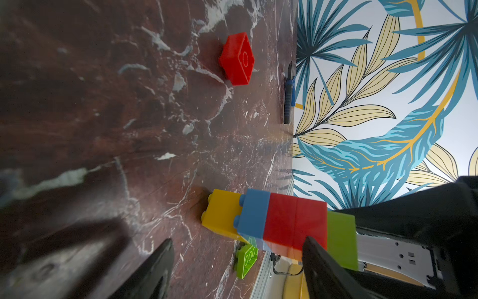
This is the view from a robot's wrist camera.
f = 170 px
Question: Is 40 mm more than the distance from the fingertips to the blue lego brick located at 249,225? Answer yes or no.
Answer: Yes.

